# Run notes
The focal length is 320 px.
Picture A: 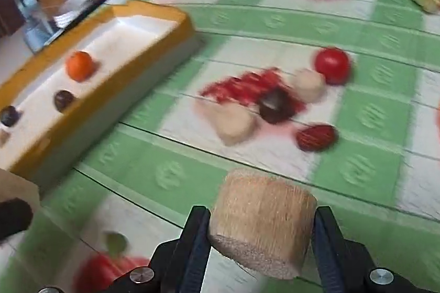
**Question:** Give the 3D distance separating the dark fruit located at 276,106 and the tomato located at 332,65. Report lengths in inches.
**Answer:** 2.2 in

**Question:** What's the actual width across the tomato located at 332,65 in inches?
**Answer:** 1.2 in

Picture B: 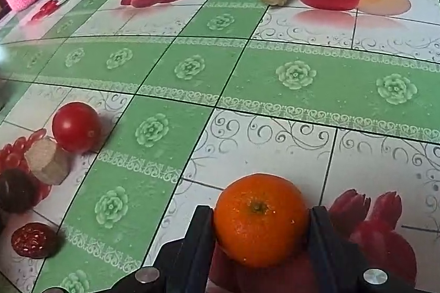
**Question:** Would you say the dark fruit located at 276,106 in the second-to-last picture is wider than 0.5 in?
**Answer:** Yes

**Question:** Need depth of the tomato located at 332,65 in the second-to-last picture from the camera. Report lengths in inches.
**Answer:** 9.6 in

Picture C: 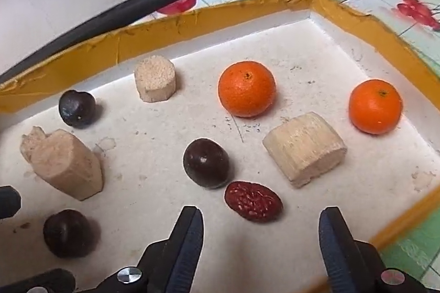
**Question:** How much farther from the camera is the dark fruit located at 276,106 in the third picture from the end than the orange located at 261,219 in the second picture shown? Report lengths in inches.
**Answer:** 5.1 in

